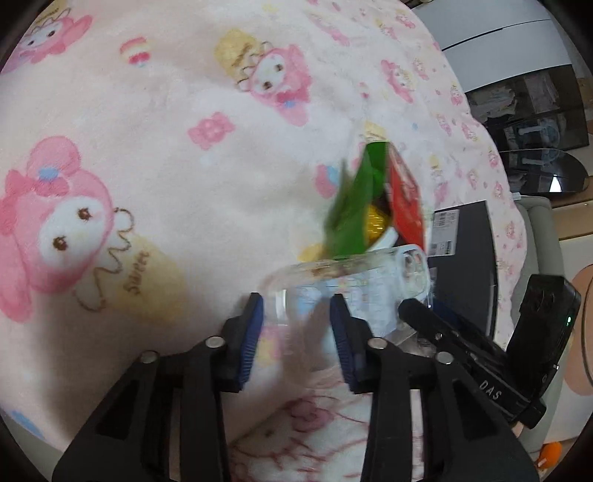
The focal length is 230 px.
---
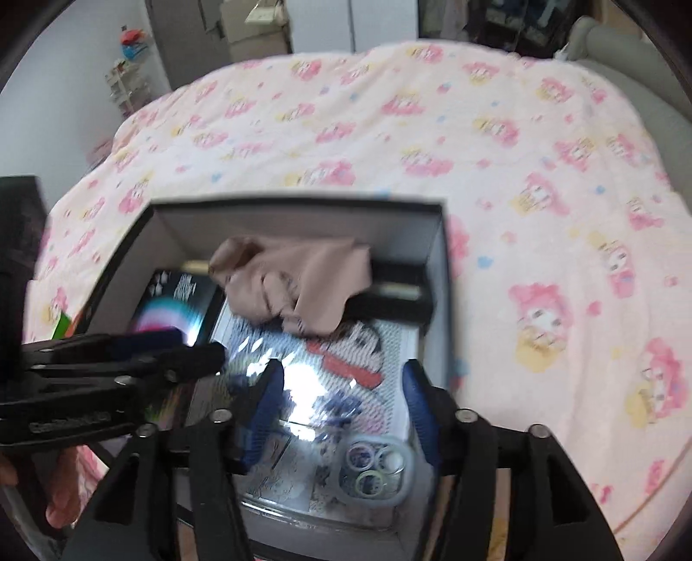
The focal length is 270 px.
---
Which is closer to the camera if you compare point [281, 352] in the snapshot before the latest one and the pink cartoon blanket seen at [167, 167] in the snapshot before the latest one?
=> pink cartoon blanket seen at [167, 167] in the snapshot before the latest one
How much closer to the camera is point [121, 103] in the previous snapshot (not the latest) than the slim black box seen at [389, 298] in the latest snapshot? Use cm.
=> 11.7
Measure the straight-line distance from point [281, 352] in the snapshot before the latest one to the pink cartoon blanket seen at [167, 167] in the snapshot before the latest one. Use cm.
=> 12.3
